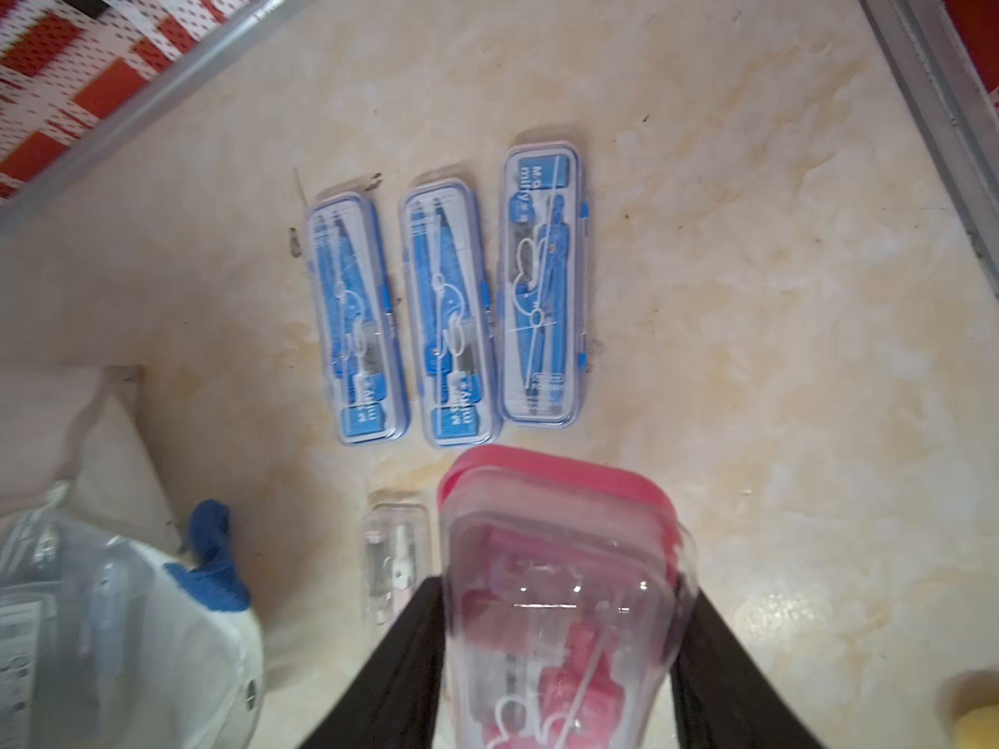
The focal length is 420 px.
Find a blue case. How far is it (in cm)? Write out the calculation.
Location: (356, 326)
Edges: (333, 192), (374, 441)
Apparent span = sqrt((374 - 333)^2 + (441 - 192)^2) = 252 px
Real span: about 16.3 cm
Depth = focal length * real span / apparent span = 420 * 16.3 / 252 = 27.2 cm
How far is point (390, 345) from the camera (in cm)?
28.7
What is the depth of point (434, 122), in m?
0.289
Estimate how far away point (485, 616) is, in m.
0.080
